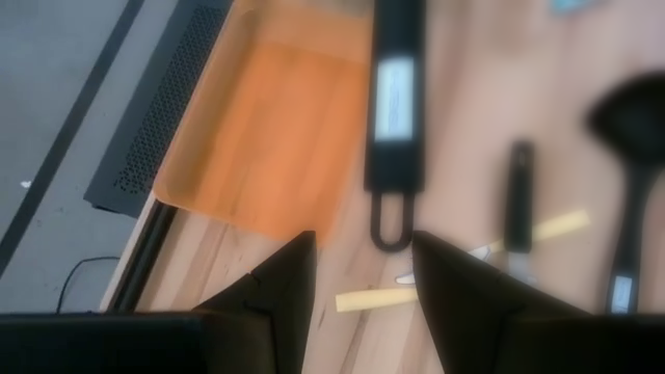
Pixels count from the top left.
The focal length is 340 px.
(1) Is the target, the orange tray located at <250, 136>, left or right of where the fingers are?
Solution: Left
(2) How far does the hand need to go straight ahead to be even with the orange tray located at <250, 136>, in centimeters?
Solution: Around 32 cm
